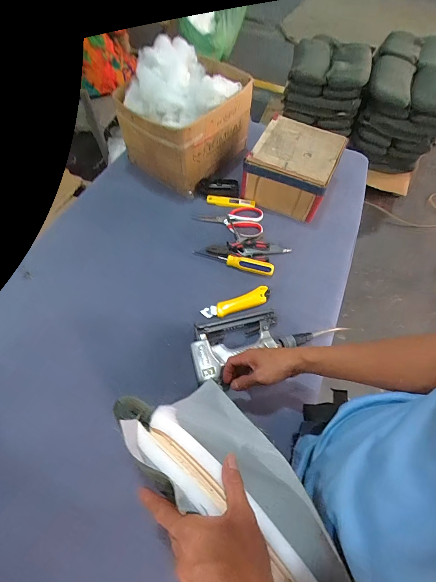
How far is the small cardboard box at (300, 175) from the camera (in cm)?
75.4
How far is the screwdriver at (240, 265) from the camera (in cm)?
67.4
